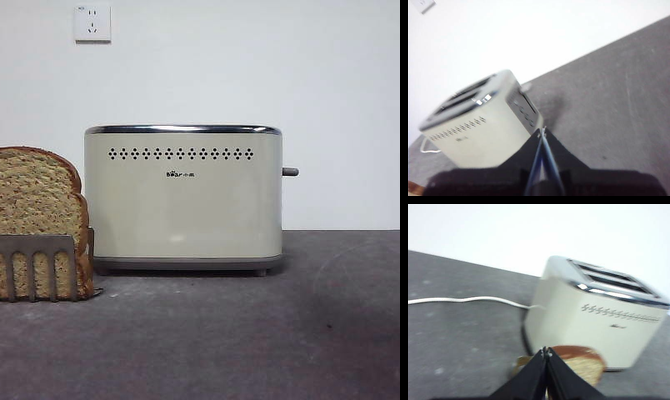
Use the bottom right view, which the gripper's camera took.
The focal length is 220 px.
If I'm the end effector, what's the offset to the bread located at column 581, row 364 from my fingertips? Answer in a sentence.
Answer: The move that takes the tool tip to the bread located at column 581, row 364, in its own frame, is 3.9 cm to the right, 7.0 cm down and 9.3 cm forward.
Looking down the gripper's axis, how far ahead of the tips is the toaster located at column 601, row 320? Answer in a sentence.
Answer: The gripper's remaining advance to be level with the toaster located at column 601, row 320 is 22.5 cm.
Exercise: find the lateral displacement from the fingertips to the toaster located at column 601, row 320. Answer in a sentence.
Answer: Measured sideways from the fingers, the position of the toaster located at column 601, row 320 is 9.2 cm to the right.
